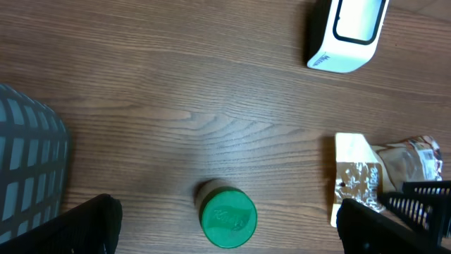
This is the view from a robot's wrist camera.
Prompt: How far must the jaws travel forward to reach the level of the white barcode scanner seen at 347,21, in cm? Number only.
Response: 28.9

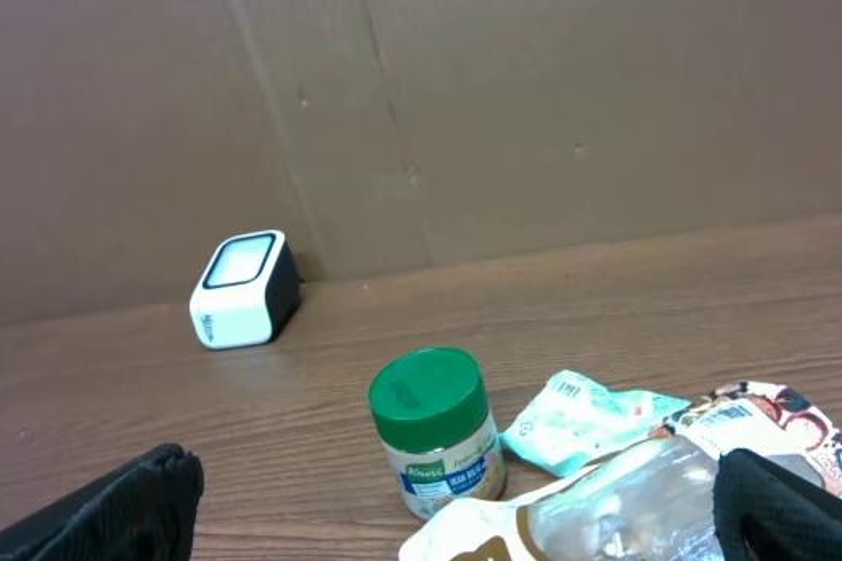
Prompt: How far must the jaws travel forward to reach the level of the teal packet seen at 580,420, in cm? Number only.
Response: 19.2

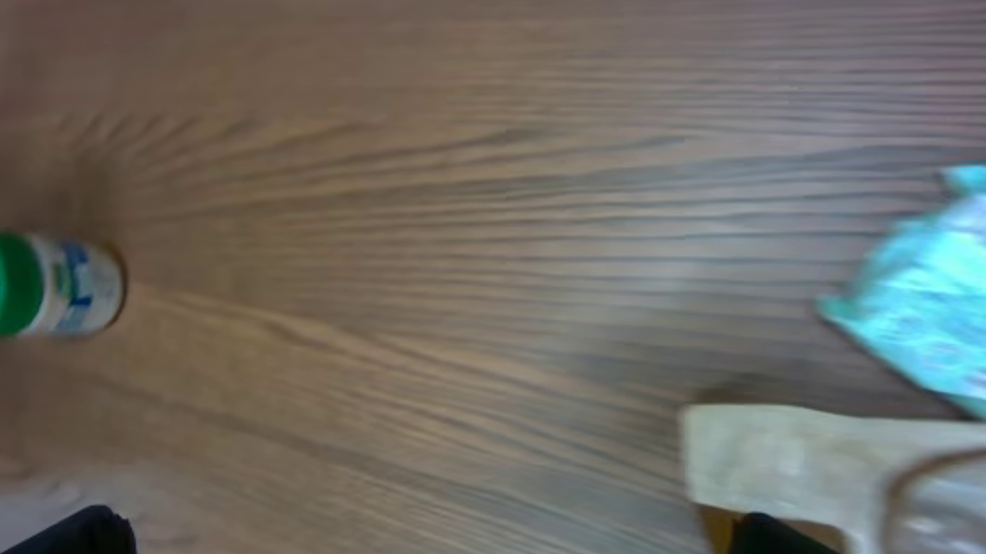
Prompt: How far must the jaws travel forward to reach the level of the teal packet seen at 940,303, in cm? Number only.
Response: 13.8

